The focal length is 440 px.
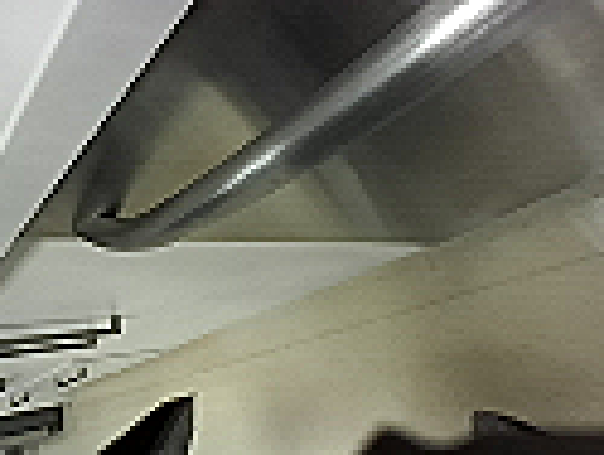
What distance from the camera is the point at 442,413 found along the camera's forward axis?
961 mm

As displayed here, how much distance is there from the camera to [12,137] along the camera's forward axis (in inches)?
7.58

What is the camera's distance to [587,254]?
0.824m

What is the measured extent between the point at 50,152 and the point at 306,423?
1172mm

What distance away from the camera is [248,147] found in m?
0.207

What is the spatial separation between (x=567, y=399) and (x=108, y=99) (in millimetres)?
925

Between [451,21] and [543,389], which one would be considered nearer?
[451,21]

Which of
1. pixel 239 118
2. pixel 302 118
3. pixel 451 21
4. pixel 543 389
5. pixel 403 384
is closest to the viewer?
pixel 451 21

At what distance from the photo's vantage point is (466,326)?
94.3 centimetres

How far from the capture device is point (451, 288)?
3.177 ft

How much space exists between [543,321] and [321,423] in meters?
0.621

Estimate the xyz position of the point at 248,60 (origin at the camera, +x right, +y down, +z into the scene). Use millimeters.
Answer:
(-25, -77, 201)

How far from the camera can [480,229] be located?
939 millimetres

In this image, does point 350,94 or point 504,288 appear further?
point 504,288

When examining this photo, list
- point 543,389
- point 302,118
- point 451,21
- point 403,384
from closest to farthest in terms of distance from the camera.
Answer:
point 451,21
point 302,118
point 543,389
point 403,384

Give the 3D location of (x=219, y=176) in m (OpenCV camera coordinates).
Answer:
(-0.041, -0.025, 0.216)

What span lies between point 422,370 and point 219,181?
0.905 meters

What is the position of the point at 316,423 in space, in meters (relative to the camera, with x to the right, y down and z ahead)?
(0.037, 0.533, 1.197)

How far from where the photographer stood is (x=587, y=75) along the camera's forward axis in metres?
0.349

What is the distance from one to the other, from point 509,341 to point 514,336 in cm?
1.4

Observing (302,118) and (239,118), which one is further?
(239,118)

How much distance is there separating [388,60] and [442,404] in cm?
93.9

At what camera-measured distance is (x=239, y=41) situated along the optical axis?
0.616ft
